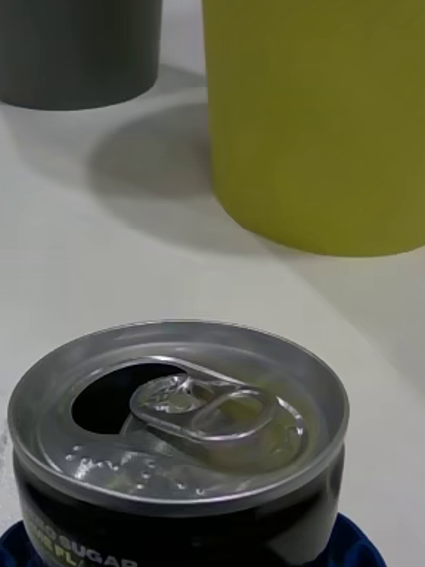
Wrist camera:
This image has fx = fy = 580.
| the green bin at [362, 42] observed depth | 0.253 metres |
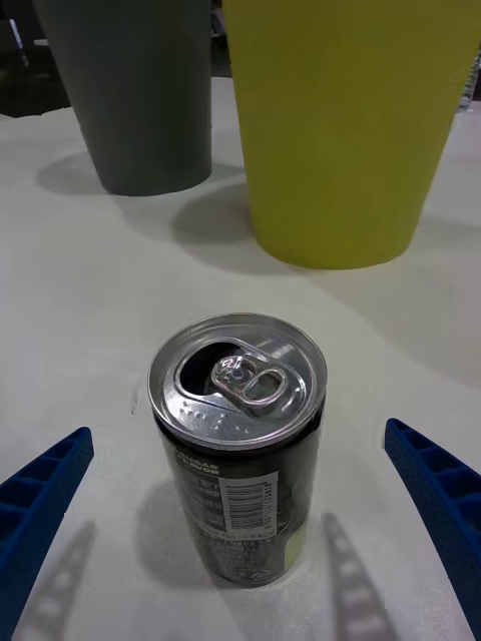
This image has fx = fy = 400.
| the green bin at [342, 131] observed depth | 0.262 metres |
